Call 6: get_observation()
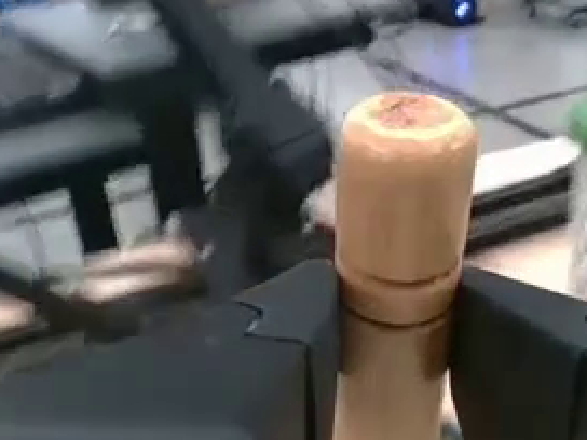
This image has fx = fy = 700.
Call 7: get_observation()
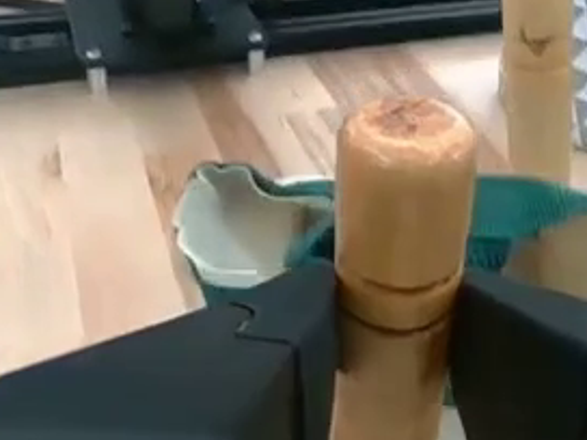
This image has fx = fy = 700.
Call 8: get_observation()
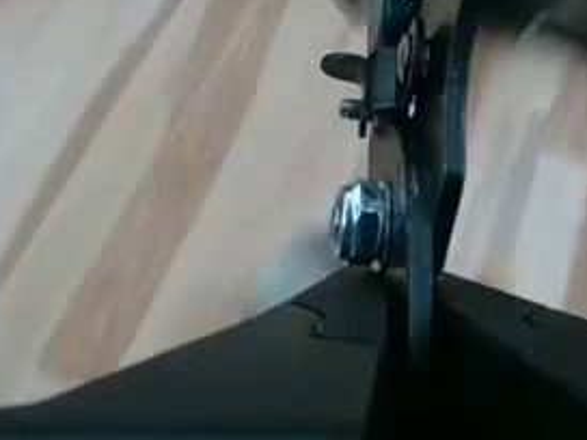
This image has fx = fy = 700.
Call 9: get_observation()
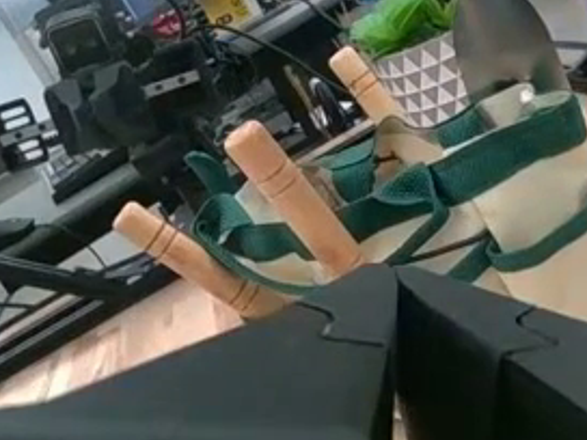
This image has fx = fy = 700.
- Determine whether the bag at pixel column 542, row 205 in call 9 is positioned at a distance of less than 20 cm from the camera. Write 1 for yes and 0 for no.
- 0
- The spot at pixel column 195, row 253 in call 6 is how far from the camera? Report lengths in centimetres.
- Approximately 66 cm.
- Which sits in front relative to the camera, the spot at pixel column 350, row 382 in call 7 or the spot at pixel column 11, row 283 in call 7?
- Should be the spot at pixel column 350, row 382 in call 7.
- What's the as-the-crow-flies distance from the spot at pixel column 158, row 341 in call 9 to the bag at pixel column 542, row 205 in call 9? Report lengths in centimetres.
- 46 cm or so.
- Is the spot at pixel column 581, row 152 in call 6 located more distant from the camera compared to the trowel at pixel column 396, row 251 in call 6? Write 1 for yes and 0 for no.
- 1
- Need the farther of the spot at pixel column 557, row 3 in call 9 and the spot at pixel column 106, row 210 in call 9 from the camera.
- The spot at pixel column 557, row 3 in call 9 is further away.
